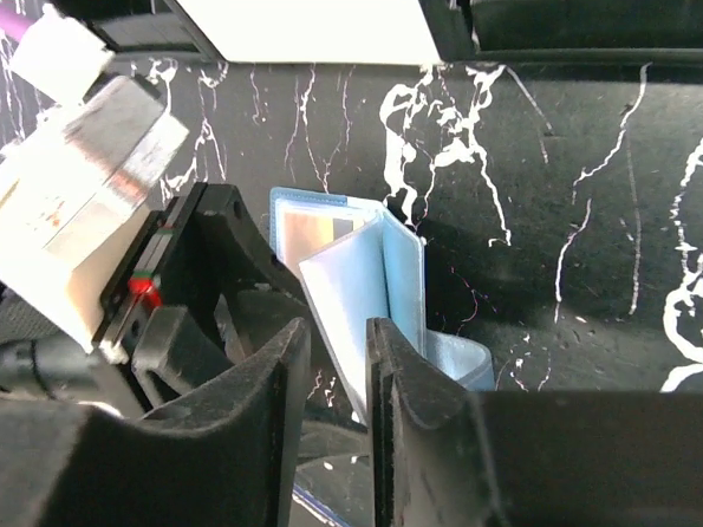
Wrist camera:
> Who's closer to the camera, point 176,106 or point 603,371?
Point 603,371.
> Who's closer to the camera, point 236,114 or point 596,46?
Point 596,46.
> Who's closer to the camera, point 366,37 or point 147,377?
Point 147,377.
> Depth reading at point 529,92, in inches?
Approximately 7.2 inches.
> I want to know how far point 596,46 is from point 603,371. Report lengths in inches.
Approximately 5.0 inches.
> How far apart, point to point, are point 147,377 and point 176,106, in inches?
Approximately 9.5 inches.
